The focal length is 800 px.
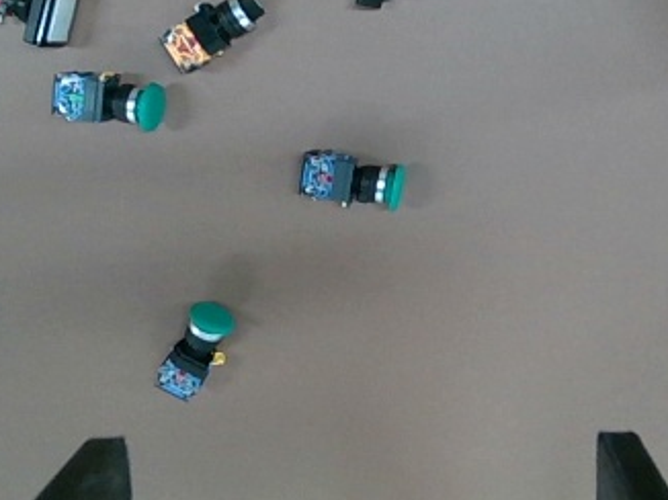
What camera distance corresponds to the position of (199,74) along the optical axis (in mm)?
630

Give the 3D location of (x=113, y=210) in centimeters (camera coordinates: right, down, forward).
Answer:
(-17.9, -3.4, 67.3)

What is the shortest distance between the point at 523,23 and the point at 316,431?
1.267ft

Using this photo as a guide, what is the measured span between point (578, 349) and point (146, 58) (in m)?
0.426

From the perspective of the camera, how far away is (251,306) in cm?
68.4

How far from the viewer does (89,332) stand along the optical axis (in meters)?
0.709

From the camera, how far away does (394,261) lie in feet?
2.157

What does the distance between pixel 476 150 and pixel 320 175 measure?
0.125 metres

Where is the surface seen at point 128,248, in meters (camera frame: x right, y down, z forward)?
(-0.169, -0.003, 0.681)

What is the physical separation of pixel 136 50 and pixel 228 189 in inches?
5.19

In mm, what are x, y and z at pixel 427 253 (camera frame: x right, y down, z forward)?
(77, 2, 652)

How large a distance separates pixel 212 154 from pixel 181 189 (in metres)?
0.039

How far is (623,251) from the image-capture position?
0.632 meters

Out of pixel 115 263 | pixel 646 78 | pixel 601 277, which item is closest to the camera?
pixel 646 78

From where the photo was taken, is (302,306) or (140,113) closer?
(140,113)

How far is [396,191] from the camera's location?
2.006 ft

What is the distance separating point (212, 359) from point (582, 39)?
395mm

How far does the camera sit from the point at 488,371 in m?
0.677

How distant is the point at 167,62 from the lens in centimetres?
63.0

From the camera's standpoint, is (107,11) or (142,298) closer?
(107,11)

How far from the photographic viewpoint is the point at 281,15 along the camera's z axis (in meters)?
0.608

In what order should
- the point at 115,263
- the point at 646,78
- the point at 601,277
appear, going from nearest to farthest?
the point at 646,78 → the point at 601,277 → the point at 115,263
